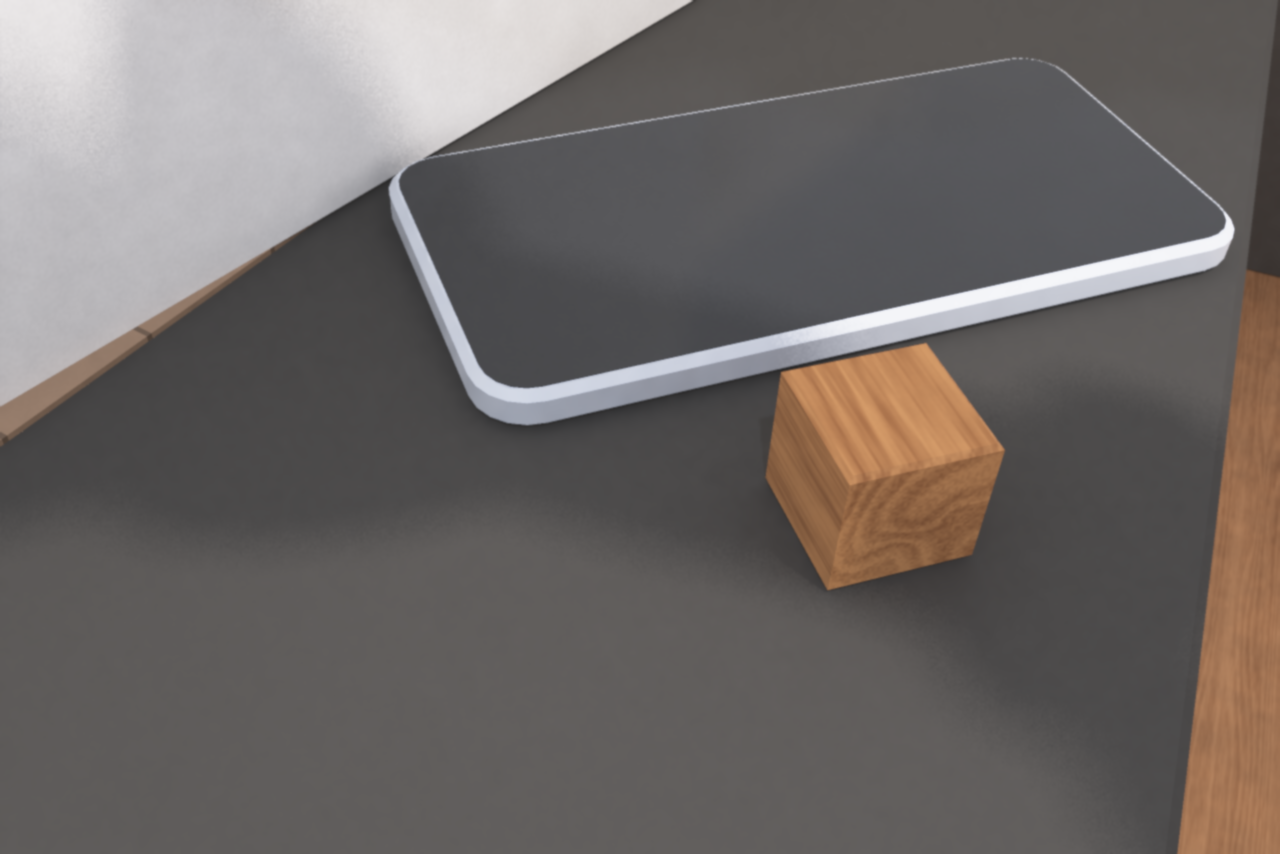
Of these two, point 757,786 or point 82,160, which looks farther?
point 82,160

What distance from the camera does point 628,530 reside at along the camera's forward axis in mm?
219

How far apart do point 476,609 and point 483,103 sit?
135 millimetres

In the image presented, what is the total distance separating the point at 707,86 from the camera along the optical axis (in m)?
0.32

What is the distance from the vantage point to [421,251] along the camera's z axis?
0.845ft

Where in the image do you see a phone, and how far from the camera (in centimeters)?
[785,233], 26.5 centimeters

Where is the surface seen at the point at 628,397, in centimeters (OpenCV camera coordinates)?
(-0.2, -0.5, 23.8)

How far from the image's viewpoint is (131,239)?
0.783ft

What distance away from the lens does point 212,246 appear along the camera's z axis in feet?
0.83

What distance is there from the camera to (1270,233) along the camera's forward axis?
71.72 inches

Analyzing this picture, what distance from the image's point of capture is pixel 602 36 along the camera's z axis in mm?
324

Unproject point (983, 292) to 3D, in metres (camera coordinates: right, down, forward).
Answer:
(0.064, -0.025, 0.255)

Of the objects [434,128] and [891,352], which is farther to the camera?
[434,128]

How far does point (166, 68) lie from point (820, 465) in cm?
12.6

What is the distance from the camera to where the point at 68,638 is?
20.0 cm

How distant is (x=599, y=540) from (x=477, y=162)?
9.8cm

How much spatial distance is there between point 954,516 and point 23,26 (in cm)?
15.7
